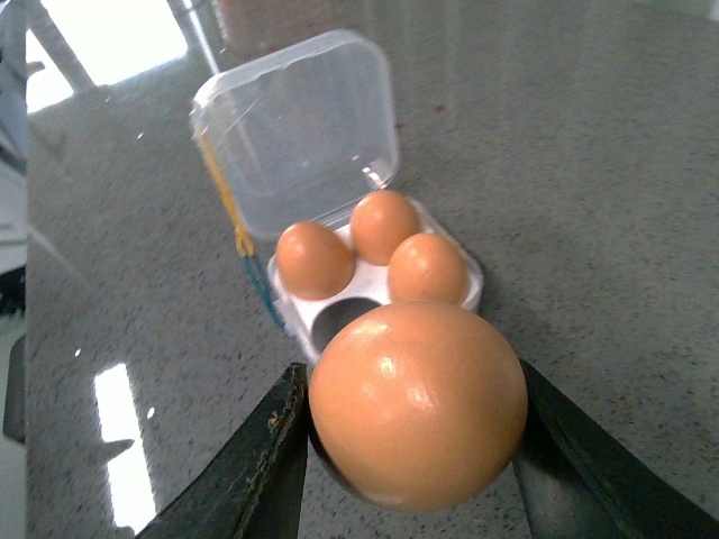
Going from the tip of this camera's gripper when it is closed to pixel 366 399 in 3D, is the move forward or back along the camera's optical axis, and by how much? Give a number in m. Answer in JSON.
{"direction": "back", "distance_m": 0.022}

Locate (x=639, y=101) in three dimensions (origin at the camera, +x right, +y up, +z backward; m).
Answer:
(0.236, 0.146, -0.373)

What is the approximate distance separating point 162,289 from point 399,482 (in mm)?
289

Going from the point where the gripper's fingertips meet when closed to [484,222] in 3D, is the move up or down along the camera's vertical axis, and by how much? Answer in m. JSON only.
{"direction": "up", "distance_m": 0.059}

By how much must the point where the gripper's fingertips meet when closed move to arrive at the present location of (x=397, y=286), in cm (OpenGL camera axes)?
(1.1, 1.7, -12.5)

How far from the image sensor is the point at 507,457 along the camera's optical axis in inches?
3.09

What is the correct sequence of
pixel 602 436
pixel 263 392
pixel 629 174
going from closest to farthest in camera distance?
pixel 602 436
pixel 263 392
pixel 629 174

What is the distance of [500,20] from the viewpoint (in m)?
0.53

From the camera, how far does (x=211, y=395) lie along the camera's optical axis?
255 mm

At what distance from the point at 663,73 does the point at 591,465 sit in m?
0.45

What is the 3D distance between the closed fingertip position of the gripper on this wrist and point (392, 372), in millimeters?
23

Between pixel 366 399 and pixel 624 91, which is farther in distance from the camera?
pixel 624 91

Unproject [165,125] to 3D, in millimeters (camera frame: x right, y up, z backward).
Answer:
(-217, 168, -497)

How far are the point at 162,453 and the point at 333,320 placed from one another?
0.12 m

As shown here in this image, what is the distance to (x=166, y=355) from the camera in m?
0.28

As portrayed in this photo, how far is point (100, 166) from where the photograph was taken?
0.46 metres

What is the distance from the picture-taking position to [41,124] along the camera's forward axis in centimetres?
56.5

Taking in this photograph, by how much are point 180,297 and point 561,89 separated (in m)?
0.37

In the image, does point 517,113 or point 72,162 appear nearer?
point 517,113

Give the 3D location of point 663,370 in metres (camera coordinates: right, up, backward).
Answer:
(0.150, -0.047, -0.219)

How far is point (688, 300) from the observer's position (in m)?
0.24

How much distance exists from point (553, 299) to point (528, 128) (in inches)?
7.15

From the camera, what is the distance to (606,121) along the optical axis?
362mm

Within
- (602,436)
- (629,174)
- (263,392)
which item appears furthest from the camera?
(629,174)

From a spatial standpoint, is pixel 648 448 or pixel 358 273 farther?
pixel 358 273

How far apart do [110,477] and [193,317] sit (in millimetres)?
104

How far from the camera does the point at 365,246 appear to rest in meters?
0.25
